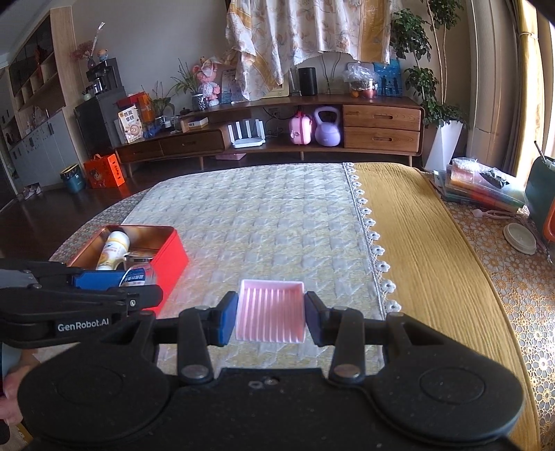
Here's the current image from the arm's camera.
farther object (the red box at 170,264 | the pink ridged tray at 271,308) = red box
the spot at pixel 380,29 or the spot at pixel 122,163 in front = spot at pixel 380,29
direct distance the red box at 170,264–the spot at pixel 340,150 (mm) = 1463
